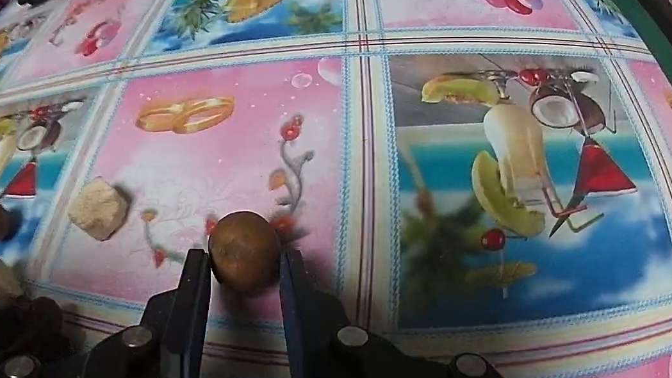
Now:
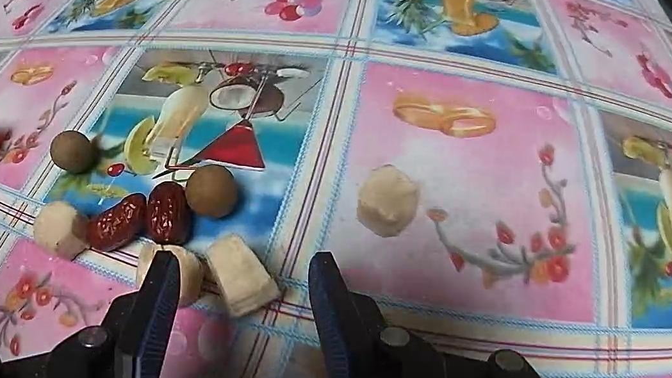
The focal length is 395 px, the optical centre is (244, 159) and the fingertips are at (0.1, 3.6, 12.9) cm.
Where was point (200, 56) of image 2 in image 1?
[20, 107]
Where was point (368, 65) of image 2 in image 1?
[130, 81]
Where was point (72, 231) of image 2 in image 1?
out of view
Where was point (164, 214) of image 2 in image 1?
out of view
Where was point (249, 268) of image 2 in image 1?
out of view
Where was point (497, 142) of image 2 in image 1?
[231, 128]
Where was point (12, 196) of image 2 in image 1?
out of view
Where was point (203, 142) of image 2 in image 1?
[7, 181]
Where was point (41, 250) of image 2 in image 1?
out of view
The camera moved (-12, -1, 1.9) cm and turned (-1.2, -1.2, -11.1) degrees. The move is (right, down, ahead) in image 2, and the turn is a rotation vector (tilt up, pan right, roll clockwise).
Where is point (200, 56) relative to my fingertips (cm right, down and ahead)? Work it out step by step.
In image 1: (20, 107)
Lens distortion: too large to triangulate
Depth: about 23.8 cm
Right of the camera: about -2.7 cm
Down from the camera: about -6.4 cm
From the fingertips = (right, down, depth) - fingertips = (-2.7, -6.4, 23.8) - (0.1, 3.6, 12.9) = (-2.8, -10.0, 10.9) cm
Would closing now pinch that exact spot? no
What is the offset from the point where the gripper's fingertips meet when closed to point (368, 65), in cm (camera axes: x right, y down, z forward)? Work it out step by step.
In image 1: (130, 81)
Lens distortion: small
Corrected for the turn = (130, 81) rotated by (1.2, 1.2, 11.1) degrees = (156, 53)
Parallax in x = 156 - 368 = -212 px
Pixels from centre = 156 - 244 = -88 px
Depth = (focal length * move right - pixels from centre * move ahead) / parallax = (395 * (-12) - (-88) * 1.9) / (-212) = (-4740 - (-167.2)) / (-212) = -4572.8 / (-212) = 21.6 cm
Right of the camera: about 7.2 cm
Down from the camera: about -5.4 cm
From the fingertips = (right, down, depth) - fingertips = (7.2, -5.4, 21.6) - (0.1, 3.6, 12.9) = (7.1, -9.0, 8.7) cm
Would closing now pinch that exact spot? no
